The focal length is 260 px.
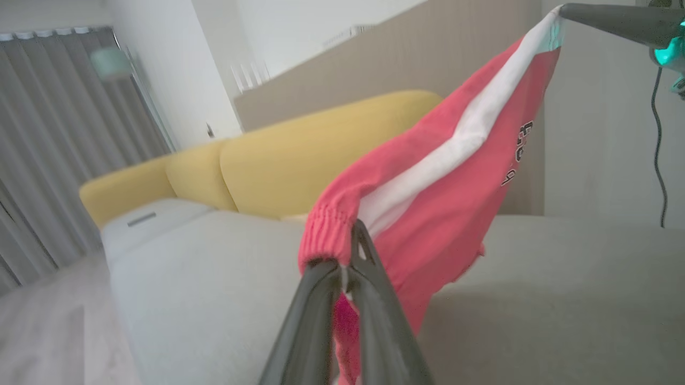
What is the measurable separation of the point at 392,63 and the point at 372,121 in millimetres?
330

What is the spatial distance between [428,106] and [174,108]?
2.539m

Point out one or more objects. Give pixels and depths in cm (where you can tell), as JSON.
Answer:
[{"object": "grey sofa seat", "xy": [214, 278], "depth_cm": 68.1}, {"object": "garment", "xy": [444, 203]}, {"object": "yellow backrest", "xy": [299, 161], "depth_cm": 86.7}]

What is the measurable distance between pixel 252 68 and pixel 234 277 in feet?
4.974

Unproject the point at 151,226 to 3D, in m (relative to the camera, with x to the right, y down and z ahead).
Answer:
(-1.020, 0.121, 1.373)

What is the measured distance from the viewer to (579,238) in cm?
45.5

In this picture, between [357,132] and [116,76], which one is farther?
[116,76]

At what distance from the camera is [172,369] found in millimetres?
461

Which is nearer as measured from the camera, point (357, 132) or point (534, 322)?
point (534, 322)

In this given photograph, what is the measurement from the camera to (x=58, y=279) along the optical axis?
211.4 cm

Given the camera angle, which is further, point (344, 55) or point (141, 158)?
point (141, 158)

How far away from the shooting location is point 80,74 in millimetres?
2504

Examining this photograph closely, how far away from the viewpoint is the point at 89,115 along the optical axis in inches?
101.71

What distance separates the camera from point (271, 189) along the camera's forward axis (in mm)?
1085

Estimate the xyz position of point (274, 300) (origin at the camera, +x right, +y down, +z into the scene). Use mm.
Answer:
(-143, 204, 550)

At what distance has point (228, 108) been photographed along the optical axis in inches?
66.18

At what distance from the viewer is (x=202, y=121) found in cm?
206.7

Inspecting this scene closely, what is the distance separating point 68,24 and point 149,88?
96.4cm
